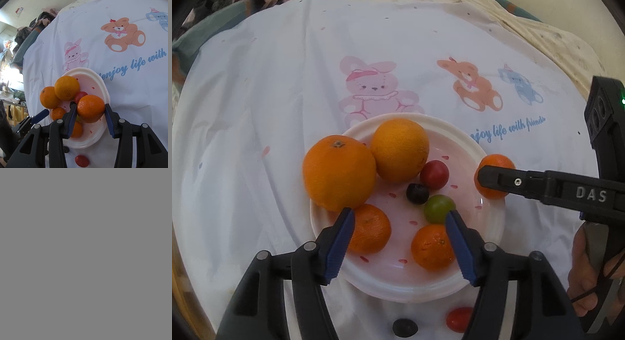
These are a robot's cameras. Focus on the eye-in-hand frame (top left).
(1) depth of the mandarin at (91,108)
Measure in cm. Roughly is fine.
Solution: 10 cm.
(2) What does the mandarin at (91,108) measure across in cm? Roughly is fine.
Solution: 4 cm.
